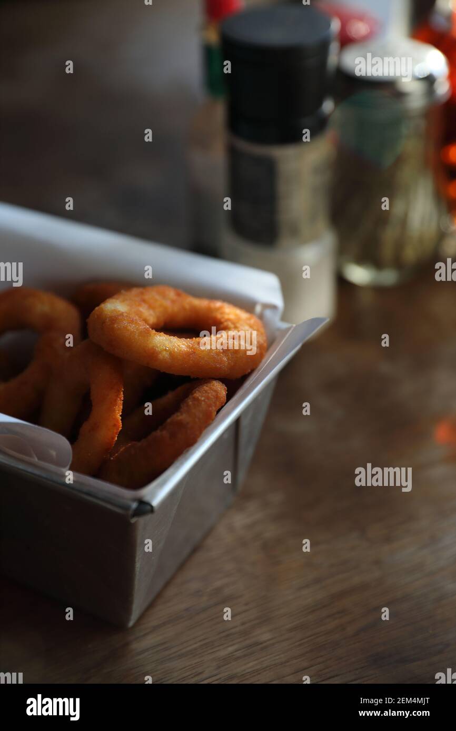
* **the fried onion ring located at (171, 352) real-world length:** 0.07 meters.
